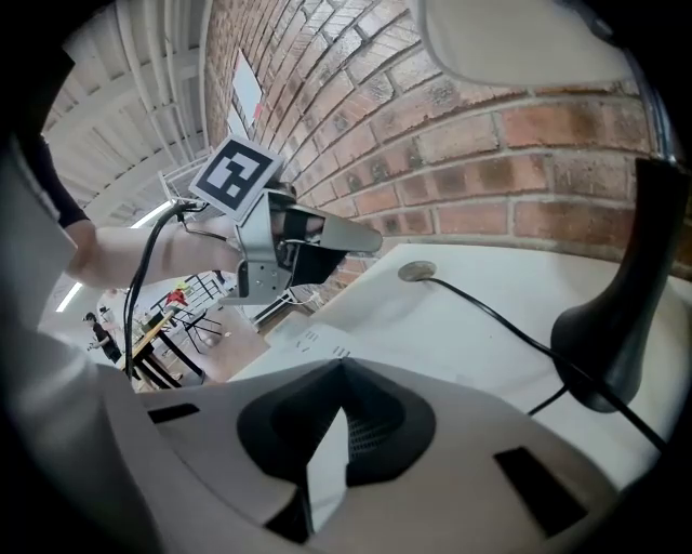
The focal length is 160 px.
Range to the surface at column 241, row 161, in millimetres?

Estimated at 101 mm.

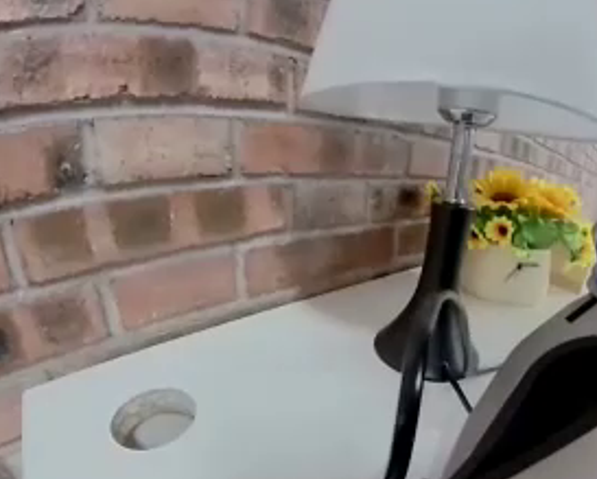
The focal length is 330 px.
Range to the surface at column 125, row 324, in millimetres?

Estimated at 268 mm.

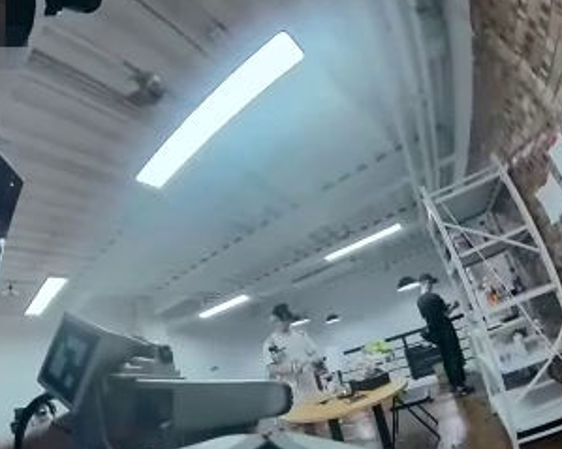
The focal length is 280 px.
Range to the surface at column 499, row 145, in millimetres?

Estimated at 1719 mm.

